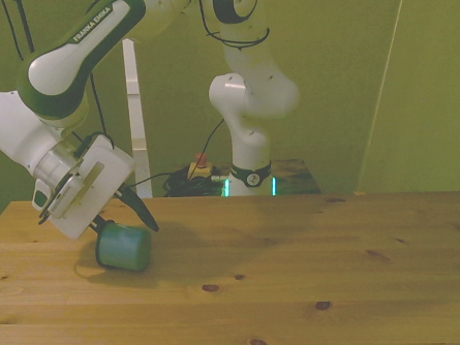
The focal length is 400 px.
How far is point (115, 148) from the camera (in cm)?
68.3
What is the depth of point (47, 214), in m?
0.737
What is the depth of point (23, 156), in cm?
67.4
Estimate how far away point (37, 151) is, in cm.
66.9
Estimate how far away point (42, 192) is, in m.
0.705
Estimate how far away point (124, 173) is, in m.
0.672
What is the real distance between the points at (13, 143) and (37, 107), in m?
0.094
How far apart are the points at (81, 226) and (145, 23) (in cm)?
37.1
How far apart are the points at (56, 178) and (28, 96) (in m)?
0.138
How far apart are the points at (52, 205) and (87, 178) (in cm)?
8.7
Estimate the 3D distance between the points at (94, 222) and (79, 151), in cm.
13.2
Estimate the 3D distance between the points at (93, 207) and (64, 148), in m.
0.111
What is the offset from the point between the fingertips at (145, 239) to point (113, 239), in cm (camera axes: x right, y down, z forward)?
-5.9, 0.0, 0.3
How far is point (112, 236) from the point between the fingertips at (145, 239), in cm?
6.1
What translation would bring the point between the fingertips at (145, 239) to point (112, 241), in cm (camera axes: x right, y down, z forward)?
-6.2, 0.4, 0.5
